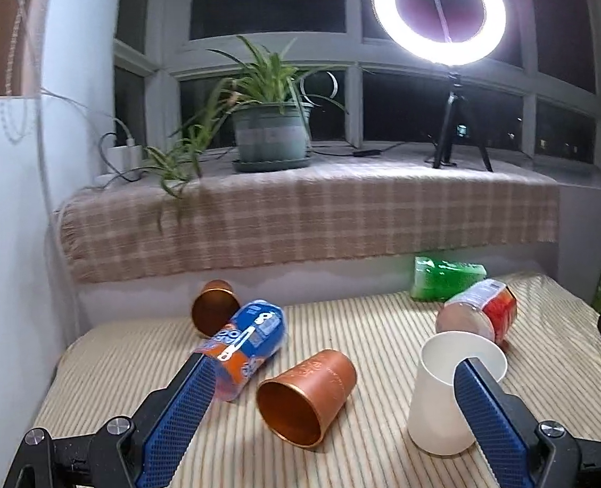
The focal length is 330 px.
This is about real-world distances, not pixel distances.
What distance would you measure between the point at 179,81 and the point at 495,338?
4.005 ft

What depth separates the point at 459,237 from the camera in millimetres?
510

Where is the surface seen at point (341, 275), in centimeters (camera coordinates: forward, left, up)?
(51.2, -6.4, -4.9)

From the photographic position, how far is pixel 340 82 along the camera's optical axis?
1.11 metres

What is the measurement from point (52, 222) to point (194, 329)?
0.991 feet

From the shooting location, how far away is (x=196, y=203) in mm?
448

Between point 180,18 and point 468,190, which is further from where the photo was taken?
point 180,18

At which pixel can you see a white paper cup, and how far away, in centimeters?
(439, 403), 20.3 centimeters

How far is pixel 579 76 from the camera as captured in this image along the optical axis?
108.7 cm

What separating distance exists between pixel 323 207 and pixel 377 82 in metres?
0.89

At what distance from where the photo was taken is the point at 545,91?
3.666 ft

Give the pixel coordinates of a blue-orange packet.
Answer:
[245,344]

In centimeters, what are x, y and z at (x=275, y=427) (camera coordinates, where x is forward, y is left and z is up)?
(26.7, 2.6, -16.7)

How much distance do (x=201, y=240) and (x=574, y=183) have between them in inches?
29.56

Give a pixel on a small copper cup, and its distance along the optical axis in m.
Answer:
(214, 304), 0.420 m

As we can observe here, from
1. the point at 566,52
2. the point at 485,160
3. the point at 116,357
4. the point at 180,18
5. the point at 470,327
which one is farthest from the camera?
the point at 566,52

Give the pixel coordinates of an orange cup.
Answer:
(309, 397)

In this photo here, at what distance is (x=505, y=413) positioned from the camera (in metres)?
0.07

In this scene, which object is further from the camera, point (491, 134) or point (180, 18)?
point (491, 134)

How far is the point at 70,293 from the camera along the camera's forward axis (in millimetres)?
452

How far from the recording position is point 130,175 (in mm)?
609
